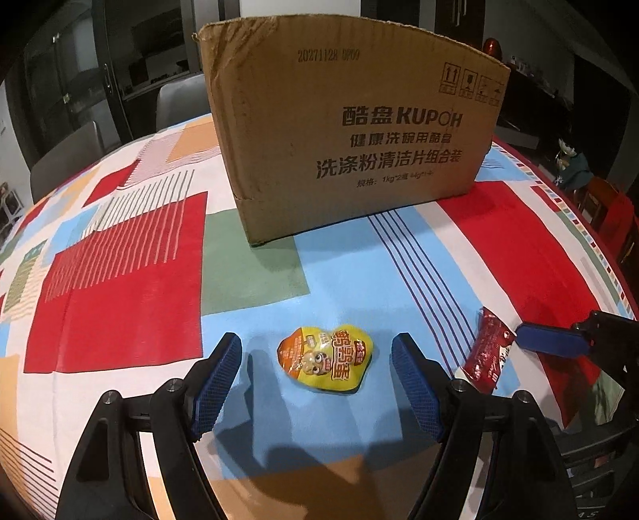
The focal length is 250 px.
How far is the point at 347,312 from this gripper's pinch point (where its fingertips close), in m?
0.03

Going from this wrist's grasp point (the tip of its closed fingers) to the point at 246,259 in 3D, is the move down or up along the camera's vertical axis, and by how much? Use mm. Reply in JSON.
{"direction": "up", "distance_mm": 44}

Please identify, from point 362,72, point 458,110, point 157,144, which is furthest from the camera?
point 157,144

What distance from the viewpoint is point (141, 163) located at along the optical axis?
1.006ft

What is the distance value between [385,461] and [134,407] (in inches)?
4.45

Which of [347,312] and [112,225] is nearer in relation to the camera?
[347,312]

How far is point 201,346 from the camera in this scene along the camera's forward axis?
0.429 ft

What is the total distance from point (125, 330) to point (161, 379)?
52 mm

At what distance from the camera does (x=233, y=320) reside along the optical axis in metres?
0.14

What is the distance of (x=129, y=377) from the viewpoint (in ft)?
0.37

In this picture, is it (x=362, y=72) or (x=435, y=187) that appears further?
(x=435, y=187)

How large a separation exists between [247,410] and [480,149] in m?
0.27

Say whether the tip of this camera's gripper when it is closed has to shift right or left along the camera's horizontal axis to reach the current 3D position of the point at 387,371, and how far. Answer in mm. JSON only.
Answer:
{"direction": "right", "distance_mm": 39}

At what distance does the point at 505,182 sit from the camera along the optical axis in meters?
0.25

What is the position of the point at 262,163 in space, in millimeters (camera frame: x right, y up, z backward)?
(-30, 60, -124)

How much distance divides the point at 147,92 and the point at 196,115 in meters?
2.89

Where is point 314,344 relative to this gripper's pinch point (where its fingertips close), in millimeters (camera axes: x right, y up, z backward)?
(-1, 0, 15)

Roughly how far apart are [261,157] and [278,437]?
0.480 feet

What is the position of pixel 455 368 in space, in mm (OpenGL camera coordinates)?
(81, -56, -119)

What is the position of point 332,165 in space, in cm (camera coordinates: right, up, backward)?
(1.0, 6.6, -14.2)

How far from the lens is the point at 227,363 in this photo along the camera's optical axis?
95 millimetres

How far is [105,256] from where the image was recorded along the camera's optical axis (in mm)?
179

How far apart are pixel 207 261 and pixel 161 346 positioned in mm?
71

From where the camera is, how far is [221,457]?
9.3cm

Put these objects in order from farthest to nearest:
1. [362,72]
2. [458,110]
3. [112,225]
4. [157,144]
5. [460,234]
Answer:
1. [157,144]
2. [112,225]
3. [460,234]
4. [458,110]
5. [362,72]

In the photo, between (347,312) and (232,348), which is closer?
(232,348)

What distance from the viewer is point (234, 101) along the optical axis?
0.09 metres
